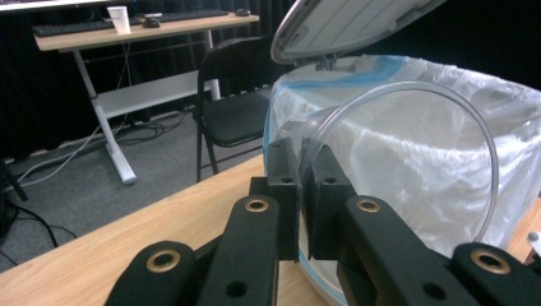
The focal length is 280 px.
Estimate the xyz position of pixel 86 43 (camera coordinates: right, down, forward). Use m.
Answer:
(-0.728, -0.432, 1.084)

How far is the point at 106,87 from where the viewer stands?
1670mm

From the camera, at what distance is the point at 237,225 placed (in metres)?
0.07

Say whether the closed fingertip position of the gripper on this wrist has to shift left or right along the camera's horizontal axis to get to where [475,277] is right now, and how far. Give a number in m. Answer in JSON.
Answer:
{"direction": "right", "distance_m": 0.029}

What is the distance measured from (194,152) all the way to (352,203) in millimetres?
1714

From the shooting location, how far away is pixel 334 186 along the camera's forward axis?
79 millimetres

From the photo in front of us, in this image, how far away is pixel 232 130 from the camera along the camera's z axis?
1034 millimetres

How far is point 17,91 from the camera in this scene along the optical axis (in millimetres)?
1478

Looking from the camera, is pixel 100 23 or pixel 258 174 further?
pixel 100 23

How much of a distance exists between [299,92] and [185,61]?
188.7 centimetres

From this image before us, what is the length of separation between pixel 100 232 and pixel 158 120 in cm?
178.3

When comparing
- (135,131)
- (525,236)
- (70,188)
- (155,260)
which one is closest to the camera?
(155,260)

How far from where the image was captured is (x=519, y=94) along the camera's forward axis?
0.23m

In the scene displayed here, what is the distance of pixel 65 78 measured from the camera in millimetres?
1572

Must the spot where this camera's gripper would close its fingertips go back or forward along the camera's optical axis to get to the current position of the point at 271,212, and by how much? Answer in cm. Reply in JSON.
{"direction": "back", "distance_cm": 4.3}

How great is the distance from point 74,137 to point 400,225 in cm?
211.2

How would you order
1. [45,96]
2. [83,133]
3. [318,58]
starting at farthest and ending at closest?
[83,133] → [45,96] → [318,58]

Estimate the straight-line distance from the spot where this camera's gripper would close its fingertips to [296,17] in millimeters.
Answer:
137

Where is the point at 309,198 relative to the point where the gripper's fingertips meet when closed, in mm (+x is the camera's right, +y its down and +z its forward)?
(3, 7, -24)

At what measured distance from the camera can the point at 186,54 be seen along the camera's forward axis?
6.237ft

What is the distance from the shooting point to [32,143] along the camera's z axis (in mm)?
1631

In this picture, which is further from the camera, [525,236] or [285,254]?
[525,236]

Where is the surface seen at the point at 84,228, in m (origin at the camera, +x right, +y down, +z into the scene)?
(-0.824, 0.336, 1.219)

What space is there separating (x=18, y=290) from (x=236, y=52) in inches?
29.35

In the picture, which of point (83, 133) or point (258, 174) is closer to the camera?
point (258, 174)

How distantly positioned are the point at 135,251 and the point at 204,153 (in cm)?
97.7

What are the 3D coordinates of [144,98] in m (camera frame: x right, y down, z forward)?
(-0.776, -0.337, 1.704)
